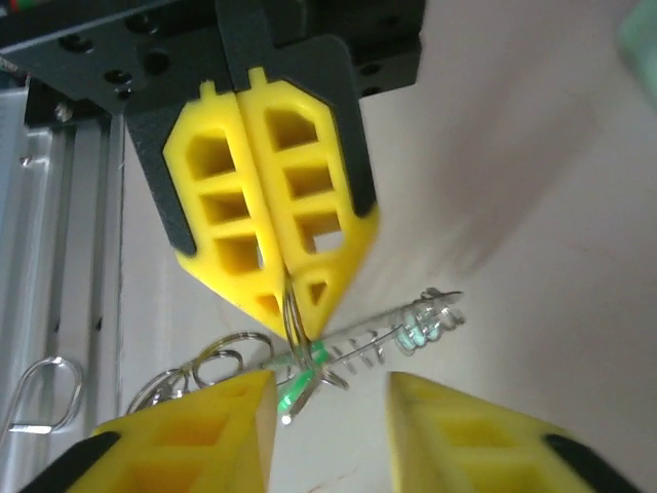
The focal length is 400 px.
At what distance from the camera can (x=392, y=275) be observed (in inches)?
11.74

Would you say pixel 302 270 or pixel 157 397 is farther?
pixel 157 397

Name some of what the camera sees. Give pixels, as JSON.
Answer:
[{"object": "green-headed key", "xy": [299, 390]}, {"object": "keyring", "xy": [416, 327]}]

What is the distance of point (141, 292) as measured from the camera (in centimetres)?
29.3

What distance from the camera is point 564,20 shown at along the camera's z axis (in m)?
0.410

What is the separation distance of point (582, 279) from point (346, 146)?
0.280 metres

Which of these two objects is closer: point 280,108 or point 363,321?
point 280,108

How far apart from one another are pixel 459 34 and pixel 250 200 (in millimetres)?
396

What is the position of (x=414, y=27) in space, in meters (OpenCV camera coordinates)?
(0.026, -0.064, 0.117)

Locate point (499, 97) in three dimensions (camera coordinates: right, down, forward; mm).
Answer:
(159, -137, 368)

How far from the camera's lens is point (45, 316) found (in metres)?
0.285

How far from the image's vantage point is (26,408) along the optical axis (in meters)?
0.260

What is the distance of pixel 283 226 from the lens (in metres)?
0.096

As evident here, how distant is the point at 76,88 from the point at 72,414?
234 millimetres

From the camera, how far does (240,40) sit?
8.8 centimetres

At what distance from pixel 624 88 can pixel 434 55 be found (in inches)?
7.00

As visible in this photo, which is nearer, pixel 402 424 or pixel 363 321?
pixel 402 424

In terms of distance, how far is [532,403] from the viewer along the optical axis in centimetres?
26.3
